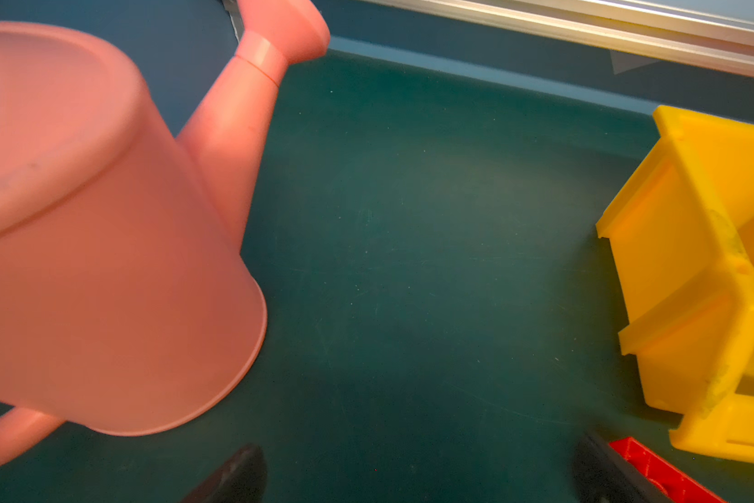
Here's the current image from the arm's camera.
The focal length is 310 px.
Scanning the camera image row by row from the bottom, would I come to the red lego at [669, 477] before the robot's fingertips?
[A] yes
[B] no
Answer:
A
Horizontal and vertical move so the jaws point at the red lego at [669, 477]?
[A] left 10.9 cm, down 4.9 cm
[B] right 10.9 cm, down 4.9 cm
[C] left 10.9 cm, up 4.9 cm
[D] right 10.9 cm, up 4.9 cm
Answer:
B
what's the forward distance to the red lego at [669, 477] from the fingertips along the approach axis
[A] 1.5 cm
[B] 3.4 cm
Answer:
A
